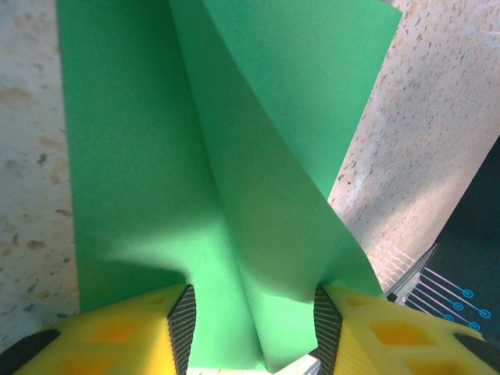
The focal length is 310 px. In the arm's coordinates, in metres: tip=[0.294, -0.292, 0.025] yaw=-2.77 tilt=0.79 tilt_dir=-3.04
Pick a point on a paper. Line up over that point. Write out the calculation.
Paper: at (156, 156)
Going straight down, the gripper lands at: (225, 272)
Offset right in the image ≈ -0.013 m
Offset up in the image ≈ 0.049 m
Image right, in the arm's axes = (cos(yaw), sin(yaw)) = (cos(-2.77), sin(-2.77)) = (-0.932, -0.363)
Image up, in the arm's axes = (-sin(yaw), cos(yaw)) = (0.363, -0.932)
Move = offset right · image right + offset up · image up = -0.013 · (-0.932, -0.363) + 0.049 · (0.363, -0.932) = (0.030, -0.041) m
New position = tip + move = (0.294, -0.292) + (0.030, -0.041) = (0.324, -0.333) m
Length of the move = √(0.030² + (-0.041)²) = 0.051 m
Lined up before moving (within 0.02 m)? 0.051 ≥ 0.02, so no
